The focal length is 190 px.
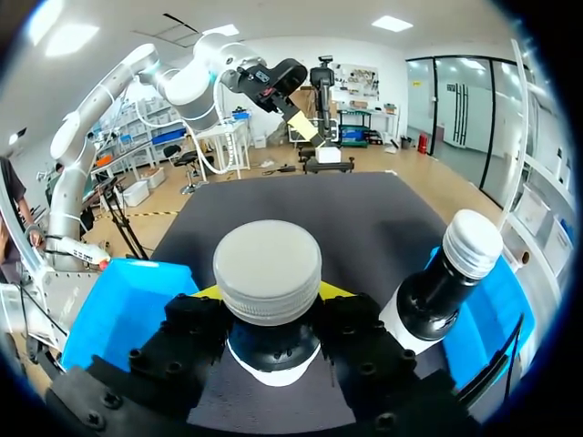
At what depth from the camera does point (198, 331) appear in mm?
74

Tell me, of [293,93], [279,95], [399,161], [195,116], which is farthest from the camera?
[293,93]

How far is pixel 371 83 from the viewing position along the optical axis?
3286 mm

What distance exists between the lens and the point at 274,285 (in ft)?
0.25

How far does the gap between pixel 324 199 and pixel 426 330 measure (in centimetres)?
40.8

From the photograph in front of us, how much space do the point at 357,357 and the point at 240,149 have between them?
9.937 feet

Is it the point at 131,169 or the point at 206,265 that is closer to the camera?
the point at 206,265

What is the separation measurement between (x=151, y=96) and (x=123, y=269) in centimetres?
489.6

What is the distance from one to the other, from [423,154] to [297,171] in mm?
2968

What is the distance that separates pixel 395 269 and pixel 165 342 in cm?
32.9

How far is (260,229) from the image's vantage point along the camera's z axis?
0.327 feet

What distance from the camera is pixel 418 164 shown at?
8.915 feet

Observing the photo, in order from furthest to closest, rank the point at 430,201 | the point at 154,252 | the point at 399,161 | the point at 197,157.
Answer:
the point at 399,161 → the point at 197,157 → the point at 430,201 → the point at 154,252

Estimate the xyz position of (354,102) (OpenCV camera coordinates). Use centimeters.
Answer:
(164.1, -245.7, 353.9)

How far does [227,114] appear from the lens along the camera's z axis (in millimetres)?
3694

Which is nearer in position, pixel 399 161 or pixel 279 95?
pixel 279 95

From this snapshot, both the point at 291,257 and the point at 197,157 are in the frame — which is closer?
the point at 291,257

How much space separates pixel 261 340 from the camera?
0.09 meters

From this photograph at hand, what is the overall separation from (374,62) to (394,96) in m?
0.98

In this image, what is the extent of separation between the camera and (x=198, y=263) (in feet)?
1.05

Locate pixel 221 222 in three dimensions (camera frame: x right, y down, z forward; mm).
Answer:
(-132, 22, 420)

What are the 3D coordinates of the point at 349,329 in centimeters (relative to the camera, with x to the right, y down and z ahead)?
(3.2, 5.5, 7.5)

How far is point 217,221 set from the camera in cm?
42.6
